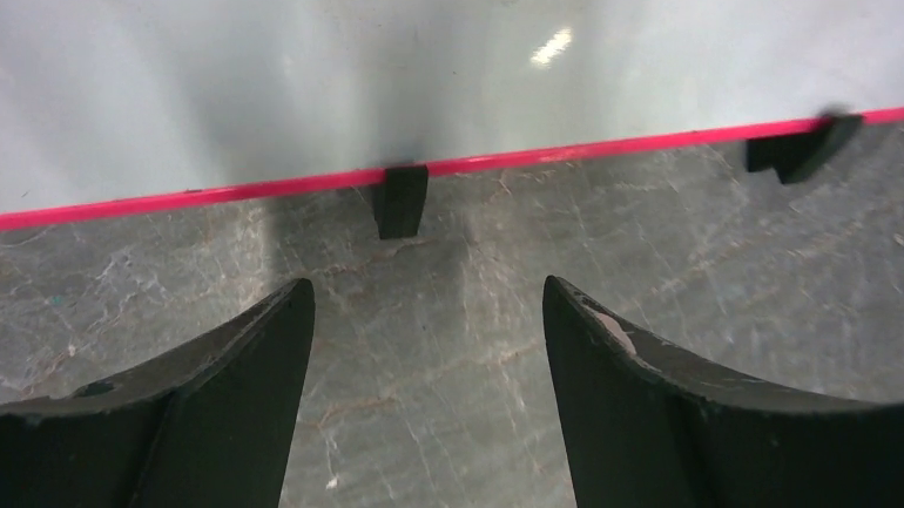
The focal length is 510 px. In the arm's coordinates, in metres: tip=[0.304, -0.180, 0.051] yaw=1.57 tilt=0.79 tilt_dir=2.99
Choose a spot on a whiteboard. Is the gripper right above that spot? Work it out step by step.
Whiteboard: at (149, 68)
Spot straight below the gripper: (410, 266)
Offset right in the picture ≈ -0.067 m
Offset up in the picture ≈ 0.058 m
Picture right, in the arm's axes = (cos(yaw), sin(yaw)) = (cos(1.57), sin(1.57)) = (0.001, 1.000)
Picture up, in the arm's axes = (-sin(yaw), cos(yaw)) = (-1.000, 0.001)
Move = offset right · picture right + offset up · picture up = -0.067 · (0.001, 1.000) + 0.058 · (-1.000, 0.001) = (-0.058, -0.067) m
Target = tip + move = (0.304, -0.180) + (-0.058, -0.067) = (0.246, -0.247) m
Length of the move = √((-0.058)² + (-0.067)²) = 0.089 m
Lined up (within 0.02 m)? 0.089 ≥ 0.02, so no
